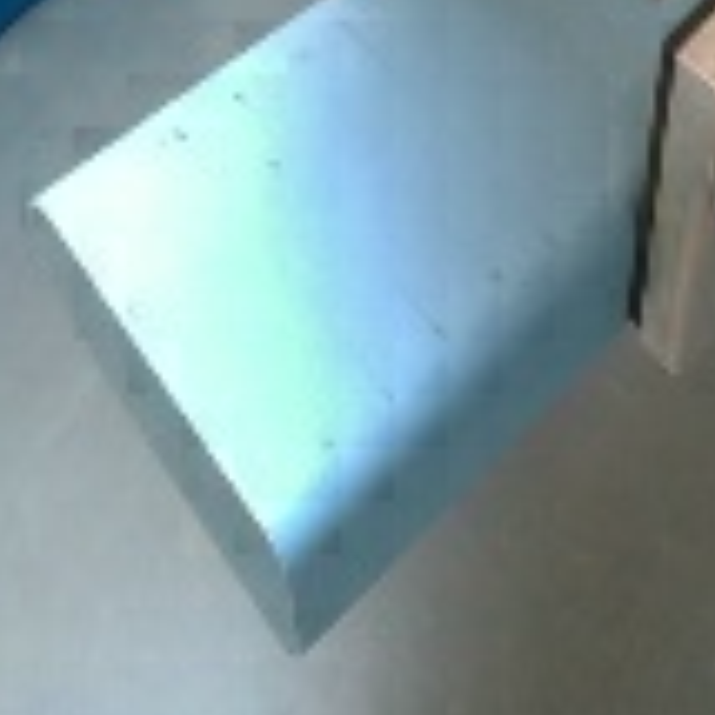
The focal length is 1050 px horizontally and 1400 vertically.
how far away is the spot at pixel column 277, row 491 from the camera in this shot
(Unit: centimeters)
11.0cm
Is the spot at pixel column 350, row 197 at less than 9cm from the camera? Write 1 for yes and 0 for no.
0
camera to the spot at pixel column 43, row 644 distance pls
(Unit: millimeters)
231mm
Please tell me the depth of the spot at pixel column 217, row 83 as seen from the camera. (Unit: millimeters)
138mm
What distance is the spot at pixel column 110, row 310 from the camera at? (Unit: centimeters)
12.3cm
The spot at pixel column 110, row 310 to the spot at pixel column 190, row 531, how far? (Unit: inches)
4.8in
